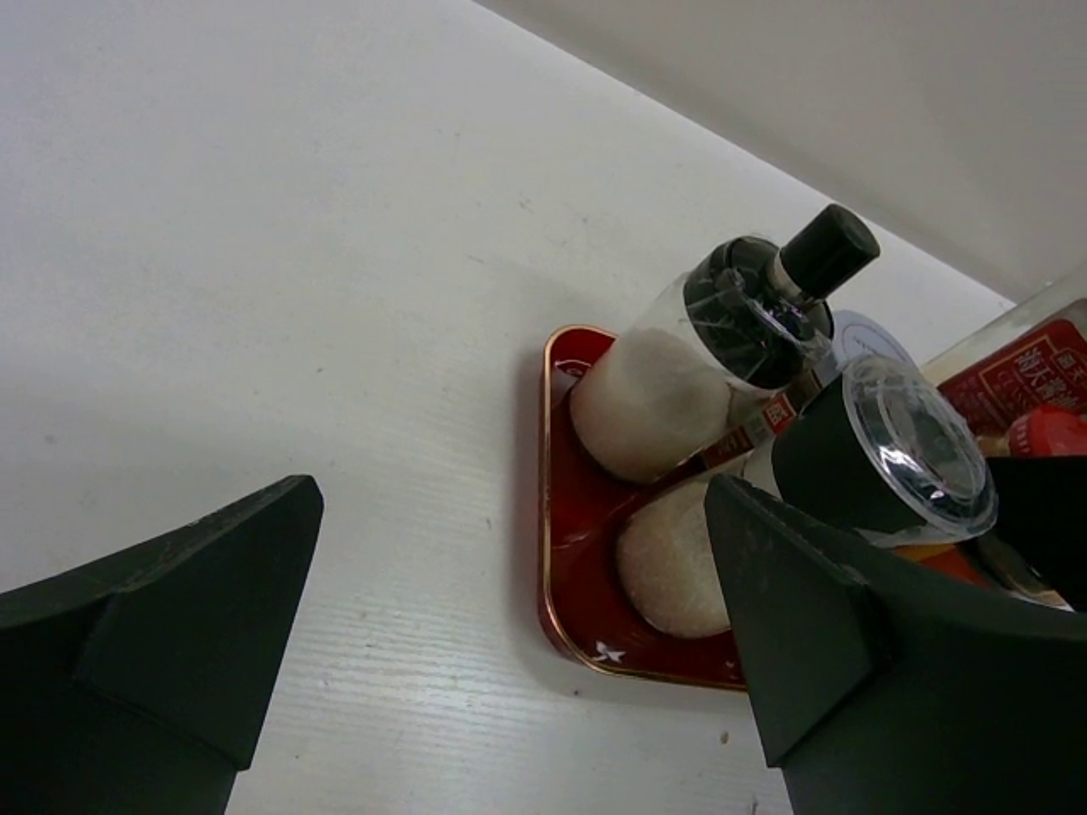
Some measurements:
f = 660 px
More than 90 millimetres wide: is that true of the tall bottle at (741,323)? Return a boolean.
false
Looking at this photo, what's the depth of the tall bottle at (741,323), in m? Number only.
0.235
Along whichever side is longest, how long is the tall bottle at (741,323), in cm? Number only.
14.3
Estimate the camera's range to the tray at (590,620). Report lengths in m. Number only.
0.268
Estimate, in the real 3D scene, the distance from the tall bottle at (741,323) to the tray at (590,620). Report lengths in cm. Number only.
13.1
